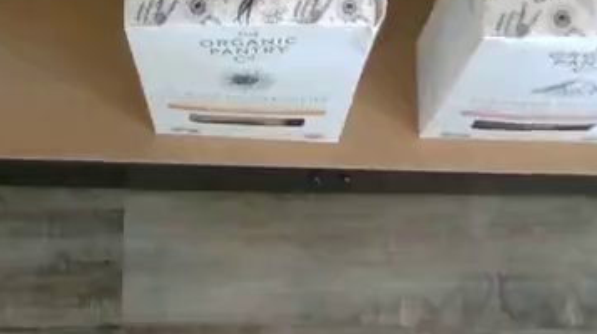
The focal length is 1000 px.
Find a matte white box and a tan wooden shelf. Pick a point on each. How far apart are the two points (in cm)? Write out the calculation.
Matte white box: pixel (250, 49), depth ≈ 50.4 cm
Tan wooden shelf: pixel (51, 129), depth ≈ 66.2 cm
Offset in the image plane ≈ 12.4 cm
Depth offset = 66.2 − 50.4 = 15.8 cm
Distance = √(offset in the image plane² + depth offset²) = √(12.4² + 15.8²) = 20.1 cm
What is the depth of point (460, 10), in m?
0.522
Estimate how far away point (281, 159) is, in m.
0.656
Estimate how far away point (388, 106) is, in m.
0.655
